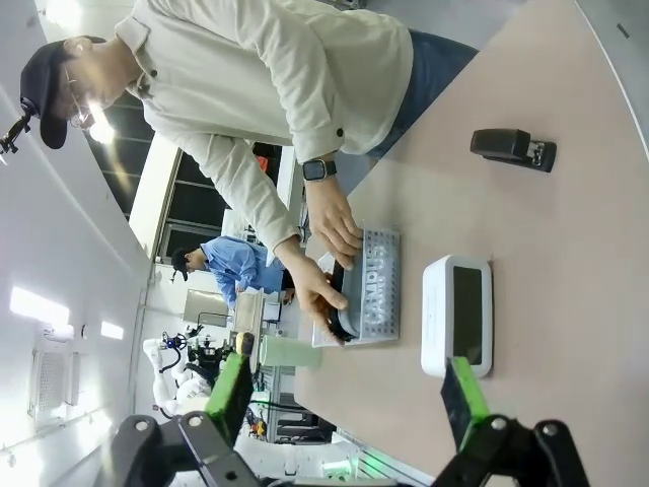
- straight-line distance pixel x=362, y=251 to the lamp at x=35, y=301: 2.7 metres
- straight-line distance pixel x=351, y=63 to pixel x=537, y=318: 0.6 metres
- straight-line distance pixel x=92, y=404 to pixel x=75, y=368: 0.7 metres
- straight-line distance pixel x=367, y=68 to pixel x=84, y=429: 4.0 metres
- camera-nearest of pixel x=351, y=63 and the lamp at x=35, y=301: pixel x=351, y=63
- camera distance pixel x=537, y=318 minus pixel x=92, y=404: -2.9 metres
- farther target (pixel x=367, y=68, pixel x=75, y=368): pixel x=75, y=368
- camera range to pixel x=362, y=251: 0.6 metres
